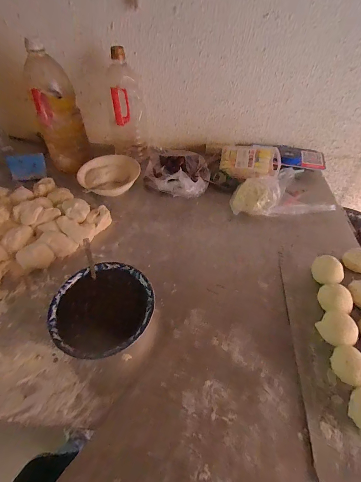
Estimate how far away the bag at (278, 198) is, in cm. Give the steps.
Edge pixels: (231, 210), (334, 204)
True span ≈ 28.8 cm
Apparent span = √((334 − 231)² + (210 − 204)²) = 103 px
Focal length ≈ 250 px
Depth = focal length × true span ÷ apparent span = 250 × 28.8 ÷ 103 = 69.9 cm
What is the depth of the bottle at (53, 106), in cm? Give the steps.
Edge pixels: (37, 42), (72, 173)
True span ≈ 36.7 cm
Apparent span = √((72 − 37)² + (173 − 42)²) = 136 px
Depth = focal length × true span ÷ apparent span = 250 × 36.7 ÷ 136 = 67.5 cm
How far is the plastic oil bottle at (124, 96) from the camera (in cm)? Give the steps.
Edge pixels: (118, 44), (132, 157)
True span ≈ 33.3 cm
Apparent span = √((132 − 118)² + (157 − 44)²) = 114 px
Depth = focal length × true span ÷ apparent span = 250 × 33.3 ÷ 114 = 73.0 cm
